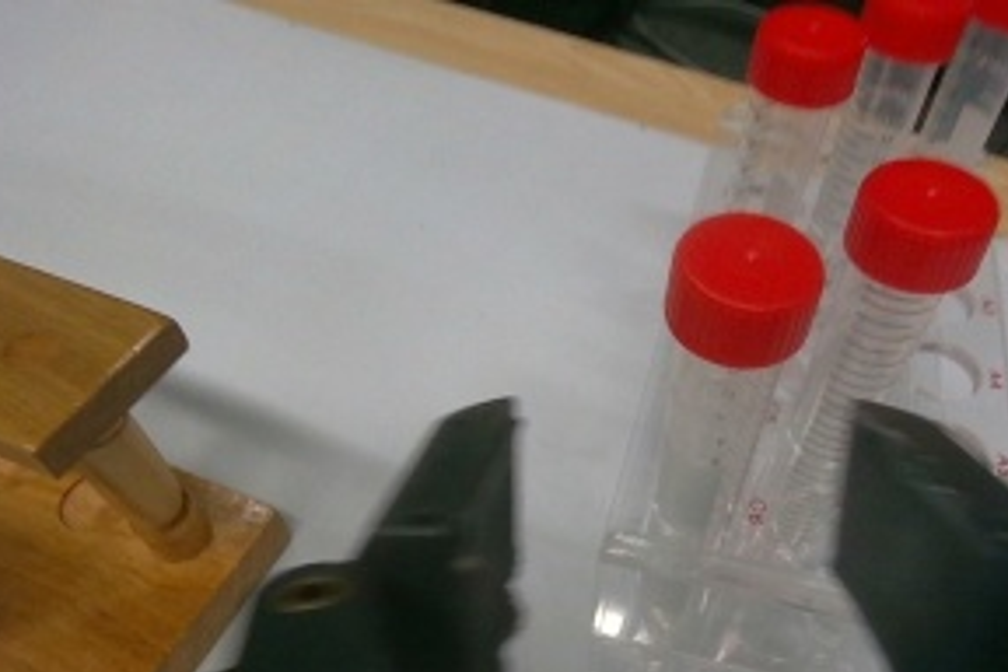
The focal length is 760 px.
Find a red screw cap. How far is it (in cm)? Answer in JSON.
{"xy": [803, 64], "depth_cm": 14.1}
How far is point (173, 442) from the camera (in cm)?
23.1
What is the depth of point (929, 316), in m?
0.122
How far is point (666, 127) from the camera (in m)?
0.386
